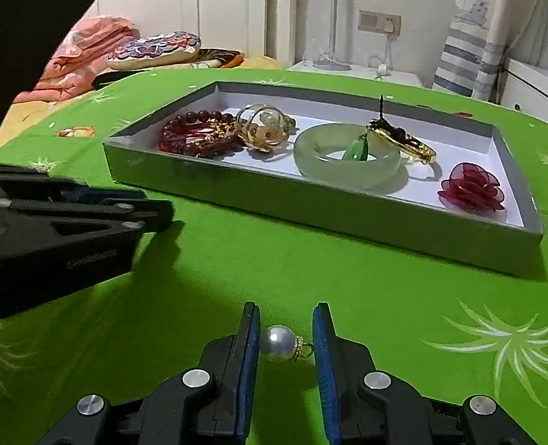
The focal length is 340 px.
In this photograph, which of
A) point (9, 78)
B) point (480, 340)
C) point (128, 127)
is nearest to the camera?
point (9, 78)

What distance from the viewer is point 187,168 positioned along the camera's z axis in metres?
0.205

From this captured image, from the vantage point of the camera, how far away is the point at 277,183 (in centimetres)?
18.6

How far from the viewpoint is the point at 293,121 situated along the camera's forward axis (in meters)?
0.303

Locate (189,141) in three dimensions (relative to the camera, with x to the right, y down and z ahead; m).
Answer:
(-0.073, -0.070, 0.286)

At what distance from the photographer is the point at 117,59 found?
1.064 m

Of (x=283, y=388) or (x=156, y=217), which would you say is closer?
(x=283, y=388)

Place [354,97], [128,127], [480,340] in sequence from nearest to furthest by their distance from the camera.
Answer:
[480,340]
[128,127]
[354,97]

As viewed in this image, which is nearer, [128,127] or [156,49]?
[128,127]

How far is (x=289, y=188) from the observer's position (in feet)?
0.605

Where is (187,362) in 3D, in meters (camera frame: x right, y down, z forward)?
(-0.036, 0.057, 0.130)

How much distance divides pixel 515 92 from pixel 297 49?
37.56 inches

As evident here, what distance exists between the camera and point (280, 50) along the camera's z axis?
4.443 ft

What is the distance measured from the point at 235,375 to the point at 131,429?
0.028 meters

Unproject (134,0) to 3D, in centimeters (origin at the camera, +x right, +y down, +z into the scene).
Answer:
(-70.0, -110.8, 134.9)

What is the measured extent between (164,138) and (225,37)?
1352 mm

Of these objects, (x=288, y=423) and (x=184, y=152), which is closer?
(x=288, y=423)

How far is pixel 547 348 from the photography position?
12.0 cm

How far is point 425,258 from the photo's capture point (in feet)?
0.575

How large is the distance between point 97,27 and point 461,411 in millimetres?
1708

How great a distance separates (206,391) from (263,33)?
1.517m

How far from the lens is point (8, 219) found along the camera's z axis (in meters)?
0.090

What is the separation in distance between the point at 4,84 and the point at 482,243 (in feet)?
0.703
